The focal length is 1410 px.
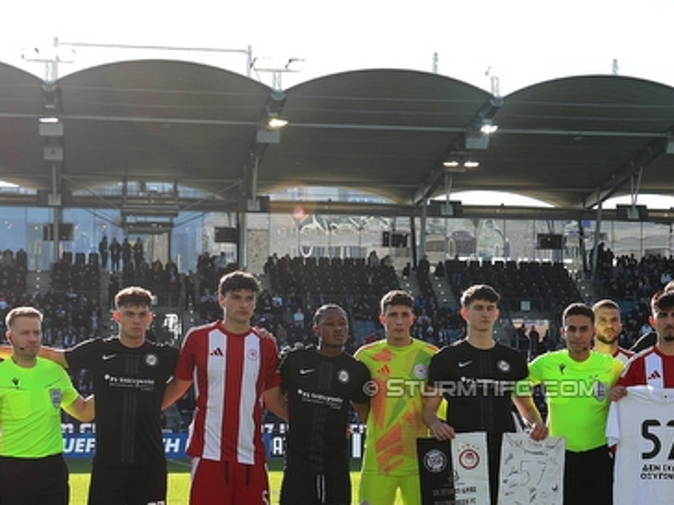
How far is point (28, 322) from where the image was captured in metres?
8.17

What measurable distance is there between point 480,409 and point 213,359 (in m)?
1.54

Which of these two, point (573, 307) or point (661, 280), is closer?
point (573, 307)

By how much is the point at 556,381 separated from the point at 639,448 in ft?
2.02

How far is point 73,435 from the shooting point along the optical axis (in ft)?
83.8

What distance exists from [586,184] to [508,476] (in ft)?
103

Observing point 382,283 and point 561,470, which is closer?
point 561,470

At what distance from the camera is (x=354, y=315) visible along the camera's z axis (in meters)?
37.9

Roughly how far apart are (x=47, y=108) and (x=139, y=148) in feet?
14.6

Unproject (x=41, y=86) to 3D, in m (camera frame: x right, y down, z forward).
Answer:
(-6.01, -3.37, 30.28)

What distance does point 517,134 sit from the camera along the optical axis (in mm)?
33442

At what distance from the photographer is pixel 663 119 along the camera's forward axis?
105 ft

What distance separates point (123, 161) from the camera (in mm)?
37401

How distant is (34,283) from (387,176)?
982cm

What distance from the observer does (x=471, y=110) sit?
1239 inches

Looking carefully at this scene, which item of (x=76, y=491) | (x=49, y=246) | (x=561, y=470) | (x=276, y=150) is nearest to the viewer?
(x=561, y=470)

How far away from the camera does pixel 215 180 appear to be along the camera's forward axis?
39190 millimetres

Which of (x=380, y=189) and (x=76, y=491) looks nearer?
(x=76, y=491)

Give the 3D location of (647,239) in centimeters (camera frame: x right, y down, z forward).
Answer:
(955, -43, 4305)

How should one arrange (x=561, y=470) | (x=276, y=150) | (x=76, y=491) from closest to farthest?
1. (x=561, y=470)
2. (x=76, y=491)
3. (x=276, y=150)

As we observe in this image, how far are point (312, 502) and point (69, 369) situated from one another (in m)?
1.64

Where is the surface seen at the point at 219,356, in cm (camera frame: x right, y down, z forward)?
(-66, 59, 811)

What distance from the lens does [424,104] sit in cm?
3133
